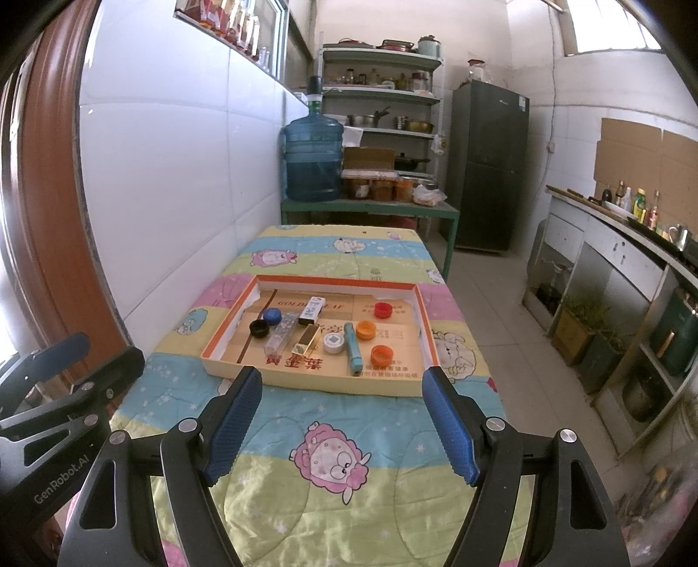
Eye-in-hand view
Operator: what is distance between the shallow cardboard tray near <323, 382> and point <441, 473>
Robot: Around 16.7 cm, point to point.
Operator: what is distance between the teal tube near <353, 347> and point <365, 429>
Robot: Around 11.0 cm, point to point.
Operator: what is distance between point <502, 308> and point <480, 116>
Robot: Around 144.0 cm, point to point.
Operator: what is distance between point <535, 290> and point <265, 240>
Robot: Around 152.9 cm, point to point.
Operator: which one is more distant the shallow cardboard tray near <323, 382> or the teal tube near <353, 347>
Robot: The teal tube lies farther out.
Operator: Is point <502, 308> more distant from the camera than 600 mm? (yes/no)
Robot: Yes.
